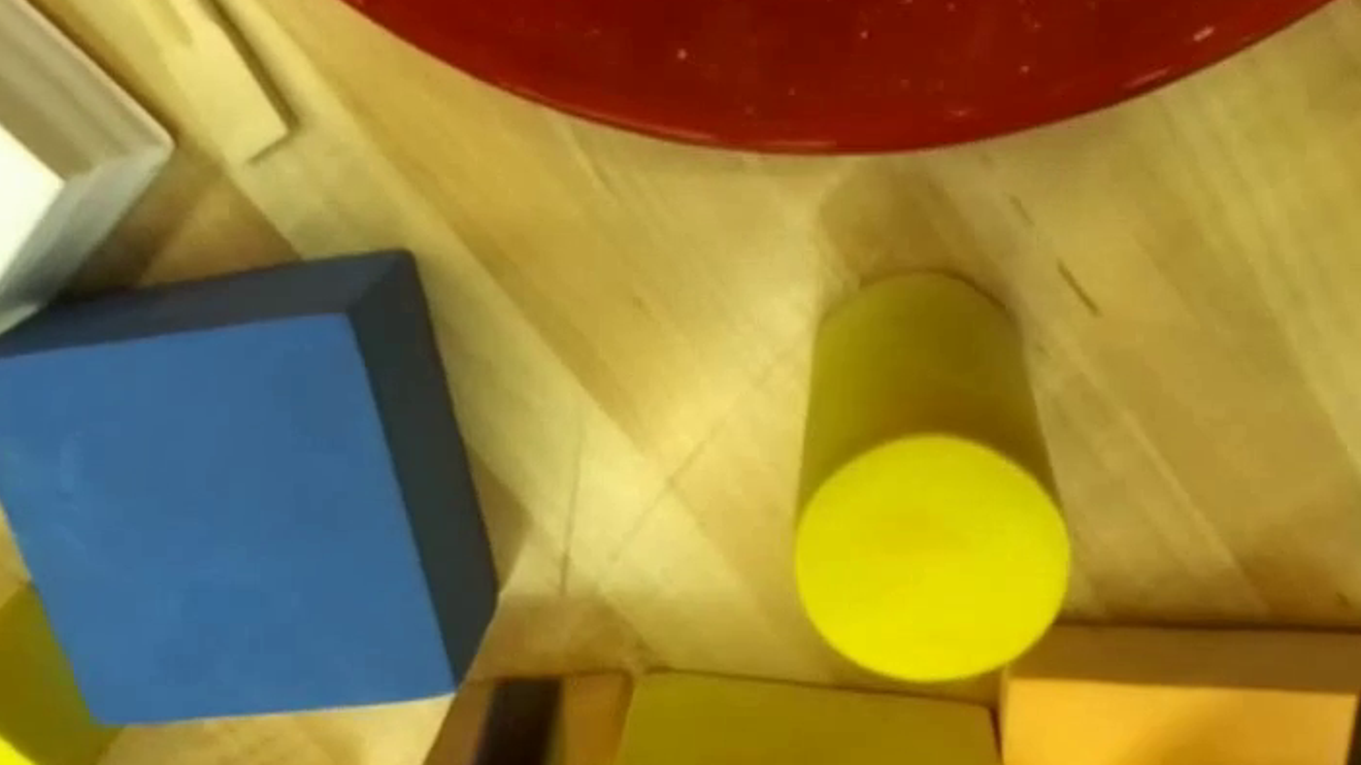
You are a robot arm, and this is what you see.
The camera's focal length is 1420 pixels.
Measure the width of the yellow cylinder near <932, 525> from the image. Answer in cm. -> To fit around the yellow cylinder near <932, 525>, the fingers should spread 3.6 centimetres.
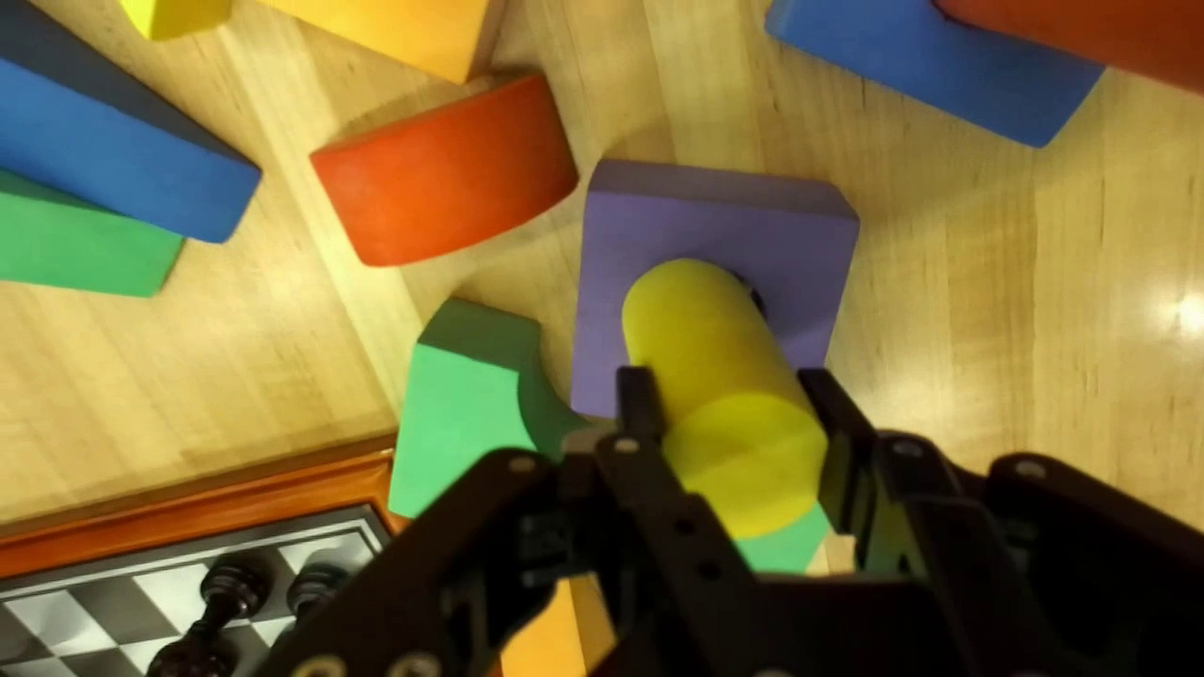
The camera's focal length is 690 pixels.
Measure the width of the red curved block near <436, 181> from the image. Answer in cm. -> To fit around the red curved block near <436, 181>, the fingers should spread 3.7 centimetres.
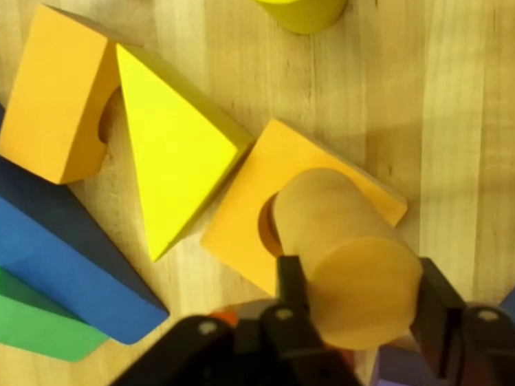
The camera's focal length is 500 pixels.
Measure the width of the tan cylinder near <362, 267> from the image. Answer in cm. -> To fit around the tan cylinder near <362, 267>, the fingers should spread 2.9 centimetres.
